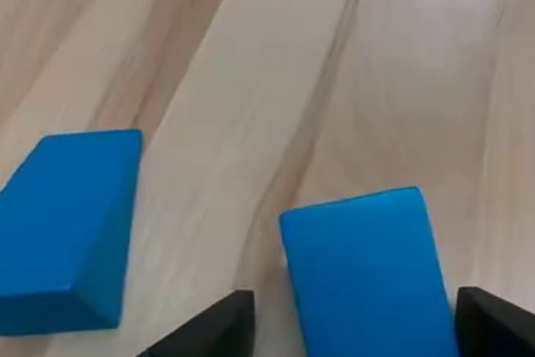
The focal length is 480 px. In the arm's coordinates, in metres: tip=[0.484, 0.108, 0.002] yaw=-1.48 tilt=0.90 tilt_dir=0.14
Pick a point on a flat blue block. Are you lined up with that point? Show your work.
Flat blue block: at (378, 331)
Going straight down, the gripper lands at: (356, 310)
Error right in the picture ≈ 0.004 m
Error up in the picture ≈ -0.009 m
Picture right, in the arm's axes = (cos(yaw), sin(yaw)) = (cos(-1.48), sin(-1.48)) = (0.091, -0.996)
Picture up, in the arm's axes = (-sin(yaw), cos(yaw)) = (0.996, 0.091)
Move = error right * picture right + error up * picture up = 0.004 * (0.091, -0.996) + (-0.009) * (0.996, 0.091) = (-0.009, -0.005) m
Target = tip + move = (0.484, 0.108) + (-0.009, -0.005) = (0.475, 0.103) m
Distance to move = sqrt((-0.009)^2 + (-0.005)^2) = 0.010 m
Lined up (within 0.02 m)? 0.010 < 0.02, so yes
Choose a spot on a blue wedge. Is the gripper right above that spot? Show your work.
Blue wedge: at (43, 234)
Going straight down, the gripper lands at: (356, 310)
Error right in the picture ≈ -0.066 m
Error up in the picture ≈ 0.011 m
Picture right, in the arm's axes = (cos(yaw), sin(yaw)) = (cos(-1.48), sin(-1.48)) = (0.091, -0.996)
Picture up, in the arm's axes = (-sin(yaw), cos(yaw)) = (0.996, 0.091)
Move = error right * picture right + error up * picture up = -0.066 * (0.091, -0.996) + 0.011 * (0.996, 0.091) = (0.005, 0.067) m
Target = tip + move = (0.484, 0.108) + (0.005, 0.067) = (0.489, 0.175) m
Distance to move = sqrt(0.005^2 + 0.067^2) = 0.067 m
Lined up (within 0.02 m)? 0.067 >= 0.02, so no
